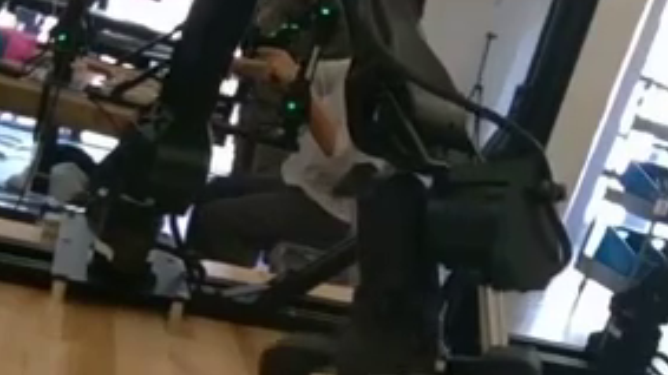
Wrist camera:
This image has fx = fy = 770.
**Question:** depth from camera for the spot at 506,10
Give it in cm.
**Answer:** About 432.1 cm.

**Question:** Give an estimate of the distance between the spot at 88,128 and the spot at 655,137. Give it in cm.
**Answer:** Close to 391.4 cm.

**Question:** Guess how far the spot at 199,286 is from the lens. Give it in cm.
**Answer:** Roughly 74.3 cm.

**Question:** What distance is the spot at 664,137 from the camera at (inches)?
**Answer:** It's roughly 189.4 in from the lens.

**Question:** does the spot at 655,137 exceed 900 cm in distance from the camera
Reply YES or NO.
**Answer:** NO

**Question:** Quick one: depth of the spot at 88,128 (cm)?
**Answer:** The spot at 88,128 sits about 185.4 cm away.

